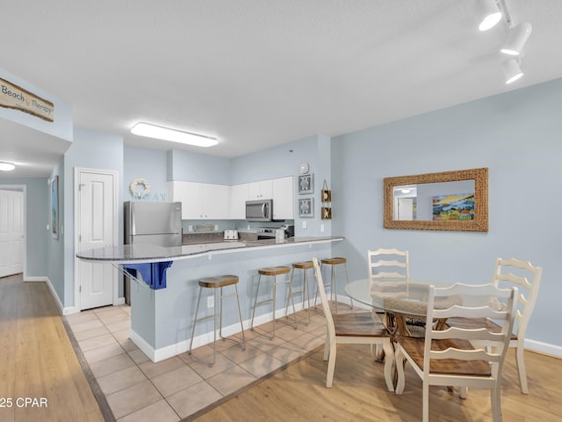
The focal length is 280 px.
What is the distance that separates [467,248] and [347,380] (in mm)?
1977

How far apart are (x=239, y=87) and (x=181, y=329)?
94.6 inches

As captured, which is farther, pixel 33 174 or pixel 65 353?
pixel 33 174

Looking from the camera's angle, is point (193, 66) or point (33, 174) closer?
point (193, 66)

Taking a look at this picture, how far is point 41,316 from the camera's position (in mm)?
3889

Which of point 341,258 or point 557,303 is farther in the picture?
point 341,258

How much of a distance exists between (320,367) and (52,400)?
79.8 inches

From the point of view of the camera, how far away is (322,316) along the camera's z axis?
370cm

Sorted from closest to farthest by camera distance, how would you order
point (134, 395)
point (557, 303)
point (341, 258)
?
point (134, 395)
point (557, 303)
point (341, 258)

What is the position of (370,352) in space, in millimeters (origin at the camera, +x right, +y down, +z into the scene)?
(871, 1363, 2699)

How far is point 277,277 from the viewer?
3697mm

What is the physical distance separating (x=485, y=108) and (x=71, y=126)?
4.49 m

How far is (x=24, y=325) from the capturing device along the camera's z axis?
3583 mm

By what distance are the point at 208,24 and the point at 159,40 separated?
0.41m

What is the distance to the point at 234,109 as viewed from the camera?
10.7ft

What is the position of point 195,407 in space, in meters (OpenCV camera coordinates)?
(-0.59, 1.35, 1.98)

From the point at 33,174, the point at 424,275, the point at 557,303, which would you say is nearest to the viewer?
the point at 557,303

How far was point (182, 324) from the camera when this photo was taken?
2794mm

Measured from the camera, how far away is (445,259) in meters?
3.21

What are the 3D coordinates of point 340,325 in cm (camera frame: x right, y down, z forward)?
(49, 93, 228)

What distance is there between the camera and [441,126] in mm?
3259

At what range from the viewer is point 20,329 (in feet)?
11.3

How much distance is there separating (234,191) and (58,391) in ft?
13.4
